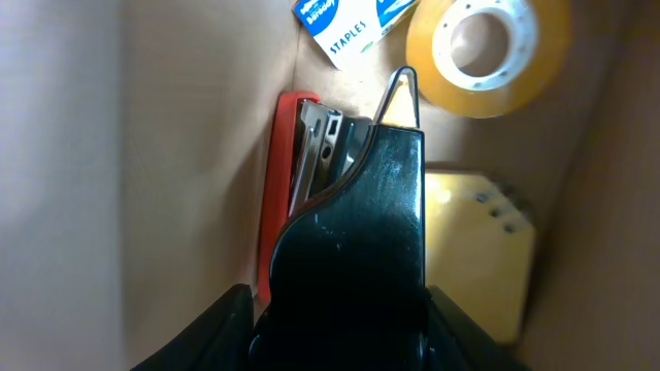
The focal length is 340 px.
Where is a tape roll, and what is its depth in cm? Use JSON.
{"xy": [487, 70], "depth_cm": 12.9}
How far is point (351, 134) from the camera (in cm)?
13.4
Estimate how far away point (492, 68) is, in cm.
12.8
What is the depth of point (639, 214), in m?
0.10
